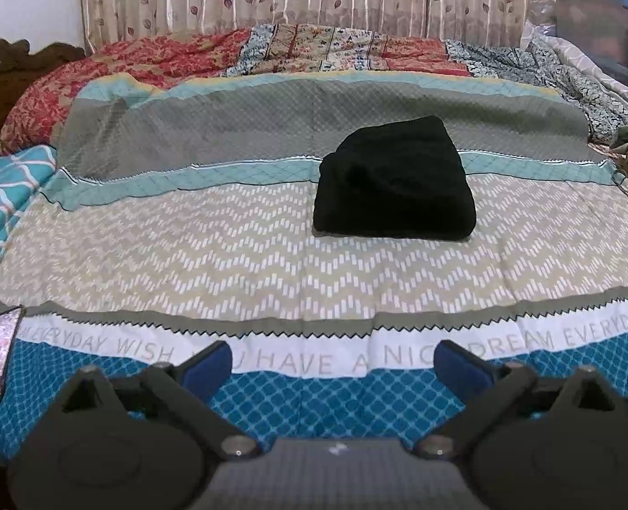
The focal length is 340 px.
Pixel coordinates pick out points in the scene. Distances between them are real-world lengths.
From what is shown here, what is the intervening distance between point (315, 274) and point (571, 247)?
1.071 ft

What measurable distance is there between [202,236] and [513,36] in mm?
1535

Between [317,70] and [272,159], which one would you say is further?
[317,70]

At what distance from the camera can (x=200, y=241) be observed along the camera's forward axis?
40.2cm

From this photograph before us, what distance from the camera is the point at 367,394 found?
0.238 m

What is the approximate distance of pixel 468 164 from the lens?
1.665 feet

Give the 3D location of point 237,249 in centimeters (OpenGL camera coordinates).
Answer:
(-9.2, 0.7, -39.4)

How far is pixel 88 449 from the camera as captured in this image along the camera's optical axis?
0.048 meters

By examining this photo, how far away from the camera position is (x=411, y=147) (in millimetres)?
418

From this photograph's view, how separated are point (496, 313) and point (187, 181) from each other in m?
0.510

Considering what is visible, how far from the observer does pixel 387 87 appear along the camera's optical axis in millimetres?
632

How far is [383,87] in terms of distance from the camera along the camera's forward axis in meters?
0.632

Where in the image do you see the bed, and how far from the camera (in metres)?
[239, 250], 0.394 metres

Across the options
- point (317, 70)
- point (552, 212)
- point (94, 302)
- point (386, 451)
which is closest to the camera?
point (386, 451)

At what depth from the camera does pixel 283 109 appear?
25.87 inches

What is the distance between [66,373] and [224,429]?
0.305 m

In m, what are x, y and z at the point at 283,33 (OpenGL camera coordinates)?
(-0.110, 0.721, -0.920)

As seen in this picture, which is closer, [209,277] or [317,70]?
[209,277]
